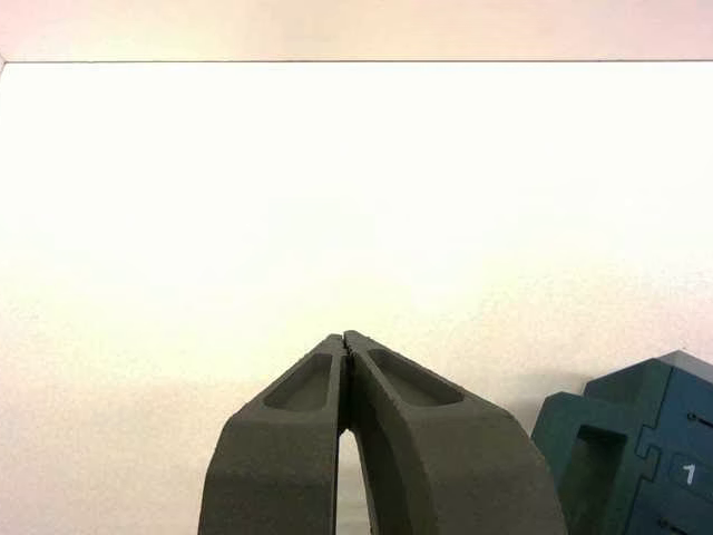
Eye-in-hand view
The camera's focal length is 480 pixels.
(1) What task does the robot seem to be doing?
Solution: Unclear; it isn't holding anything
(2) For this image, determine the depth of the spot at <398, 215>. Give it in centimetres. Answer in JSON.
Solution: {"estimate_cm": 40.8}
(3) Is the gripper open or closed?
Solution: Closed, with the fingertips touching
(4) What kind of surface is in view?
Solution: It is a plain, pale surface that looks brightly lit.
